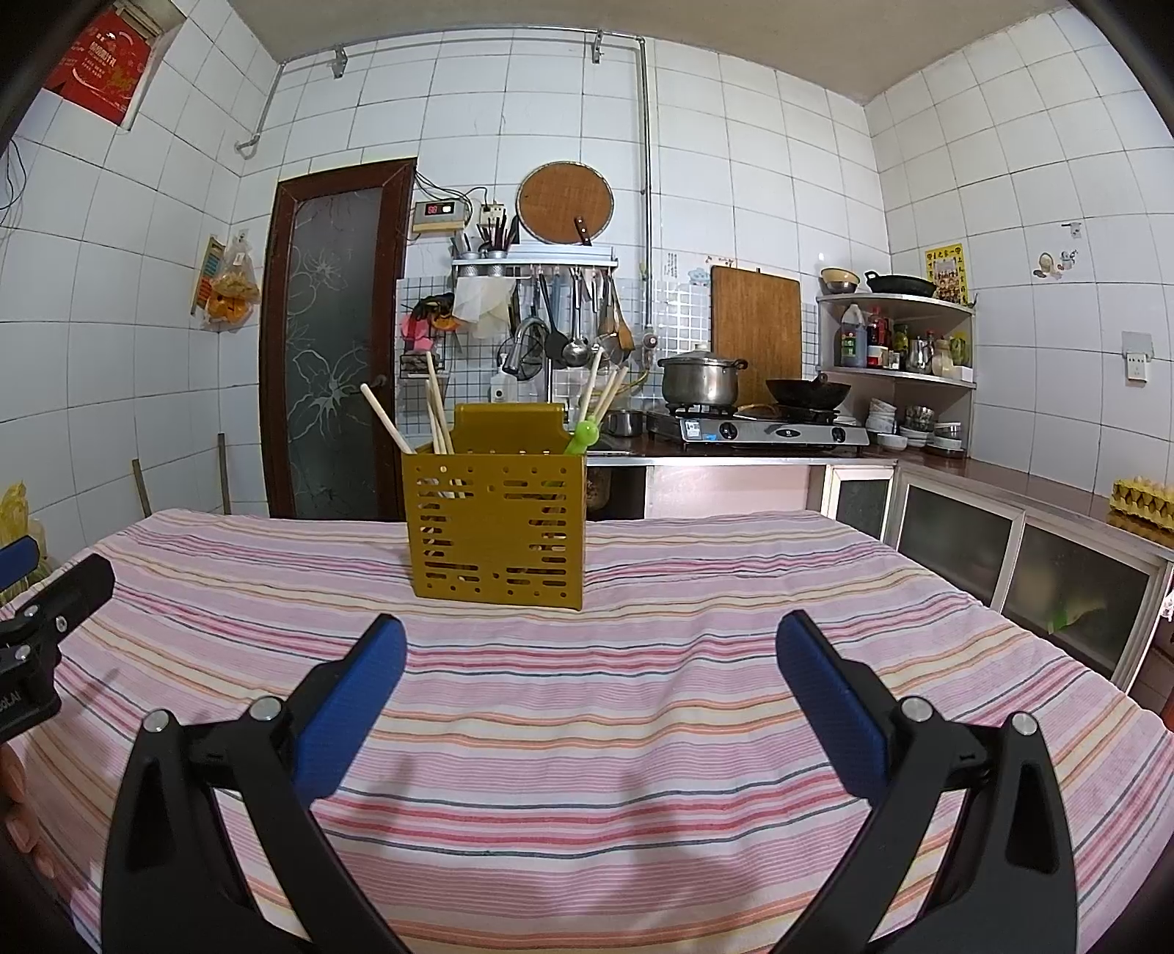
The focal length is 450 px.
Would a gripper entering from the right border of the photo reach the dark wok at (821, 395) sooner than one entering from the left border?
Yes.
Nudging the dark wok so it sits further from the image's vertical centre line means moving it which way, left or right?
Right.
